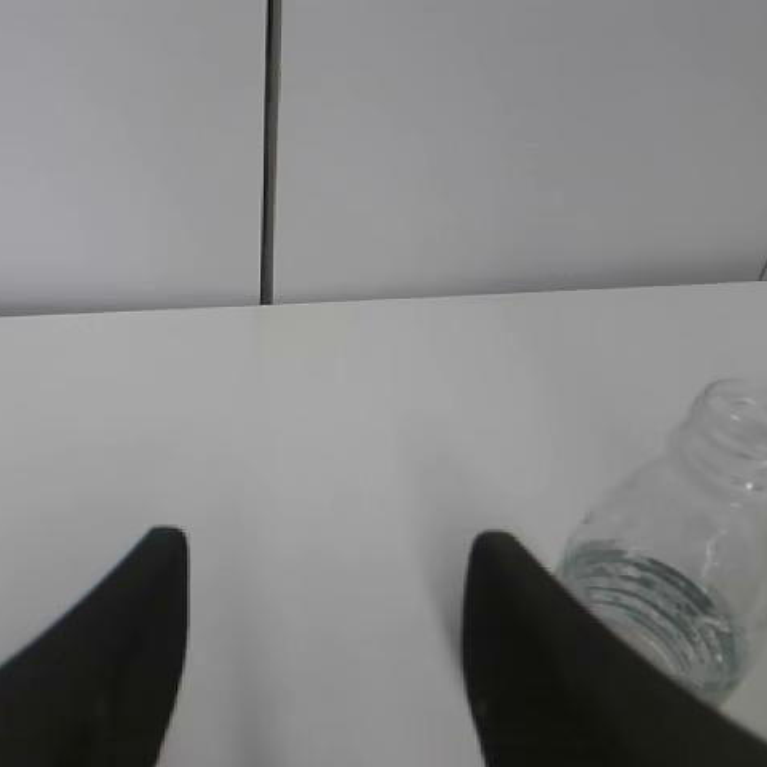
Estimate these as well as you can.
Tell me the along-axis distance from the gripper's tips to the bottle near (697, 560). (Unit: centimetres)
about 7.9 centimetres
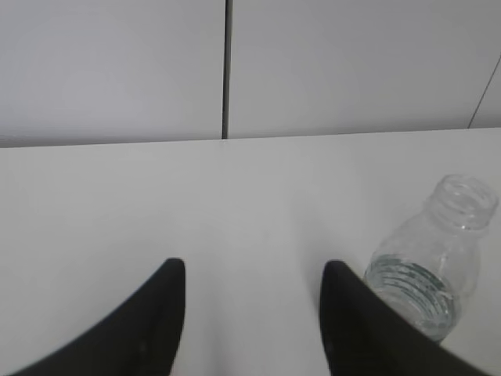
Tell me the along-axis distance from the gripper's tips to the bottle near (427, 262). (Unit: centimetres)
about 8.2 centimetres
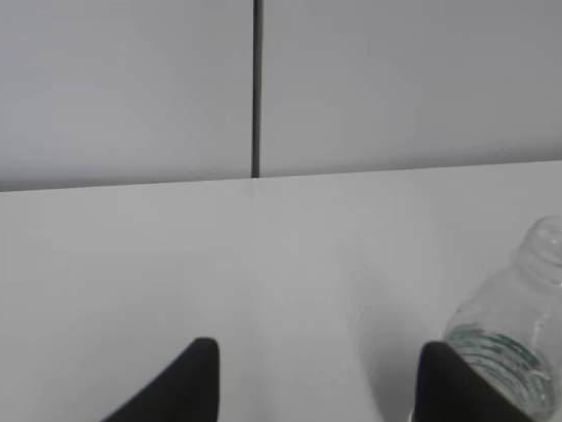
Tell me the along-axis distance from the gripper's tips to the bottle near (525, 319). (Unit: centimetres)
about 8.2 centimetres
